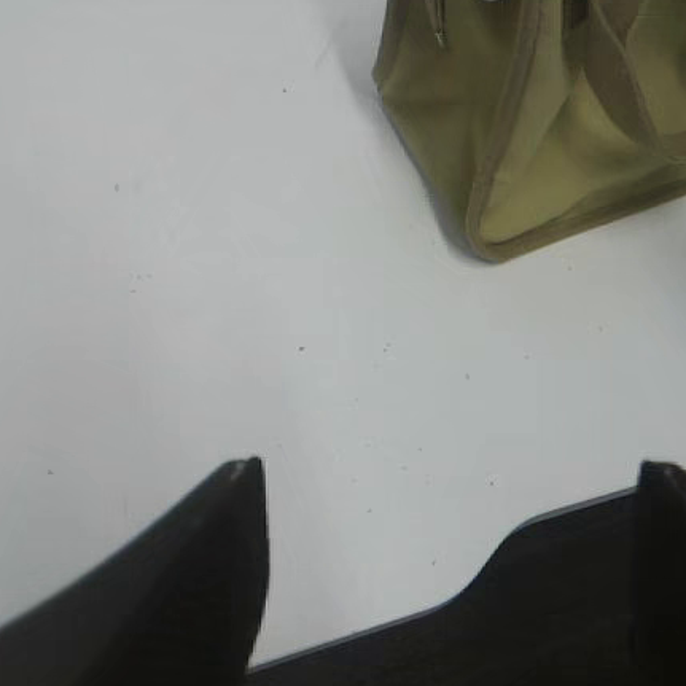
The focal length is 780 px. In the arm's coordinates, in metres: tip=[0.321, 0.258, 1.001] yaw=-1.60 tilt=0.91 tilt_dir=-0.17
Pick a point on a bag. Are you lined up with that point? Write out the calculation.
Bag: pixel (567, 91)
Going straight down, the gripper lands at: (337, 684)
Gap right in the image ~ 0.083 m
Gap up in the image ~ 0.251 m
Image right, in the arm's axes = (cos(yaw), sin(yaw)) = (cos(-1.60), sin(-1.60)) = (-0.029, -1.000)
Image up, in the arm's axes = (-sin(yaw), cos(yaw)) = (1.000, -0.029)
Move = gap right * image right + gap up * image up = 0.083 * (-0.029, -1.000) + 0.251 * (1.000, -0.029) = (0.249, -0.090) m
Target = tip + move = (0.321, 0.258) + (0.249, -0.090) = (0.570, 0.168) m
Distance to move = sqrt(0.249**2 + (-0.090)**2) = 0.265 m
Lined up (within 0.02 m)? 0.265 >= 0.02, so no
